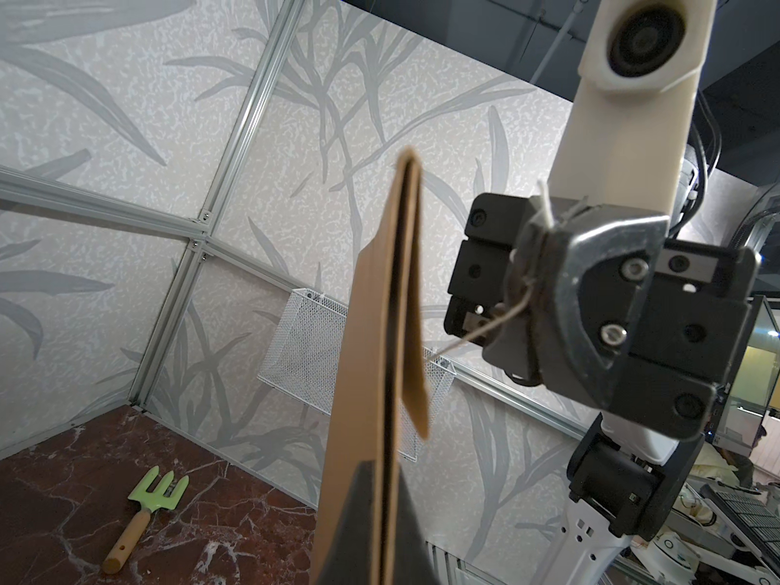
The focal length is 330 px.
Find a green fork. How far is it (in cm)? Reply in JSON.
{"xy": [154, 500], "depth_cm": 52.1}
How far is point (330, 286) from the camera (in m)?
0.74
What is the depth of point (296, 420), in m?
0.76
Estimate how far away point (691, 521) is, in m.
0.67
